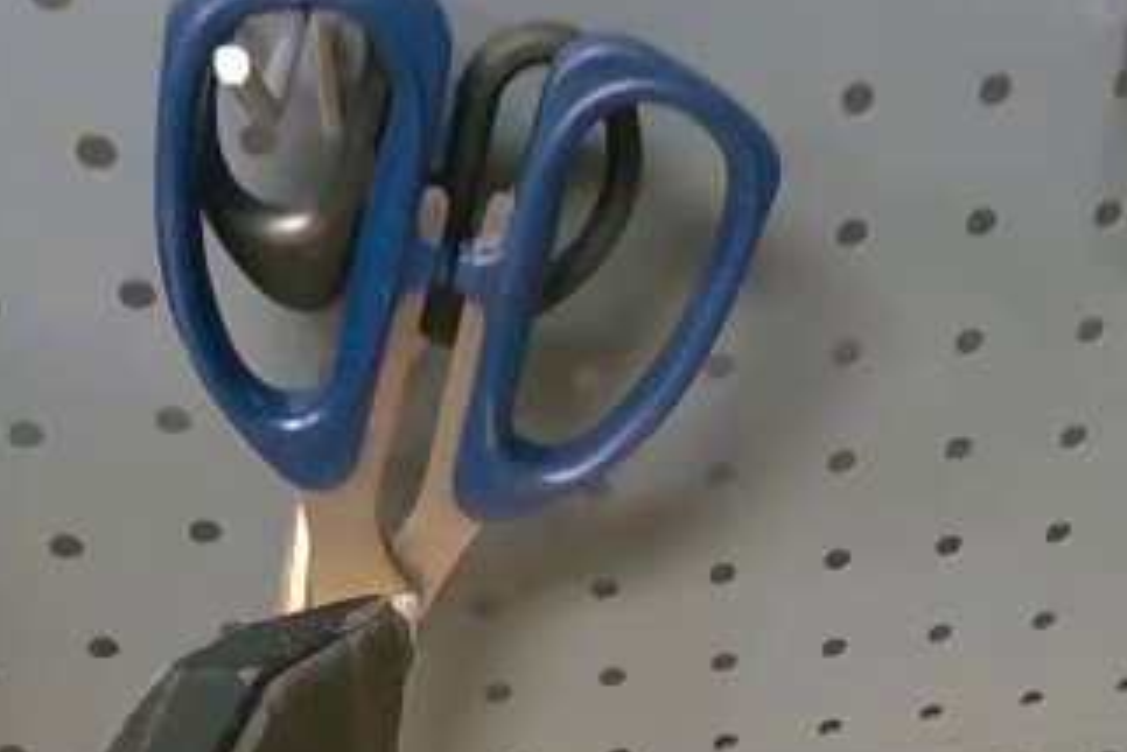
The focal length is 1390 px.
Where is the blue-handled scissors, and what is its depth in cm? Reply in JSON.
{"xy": [327, 431], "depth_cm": 21.6}
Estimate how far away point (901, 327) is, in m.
0.259
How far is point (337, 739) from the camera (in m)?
0.088
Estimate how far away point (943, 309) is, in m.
0.259
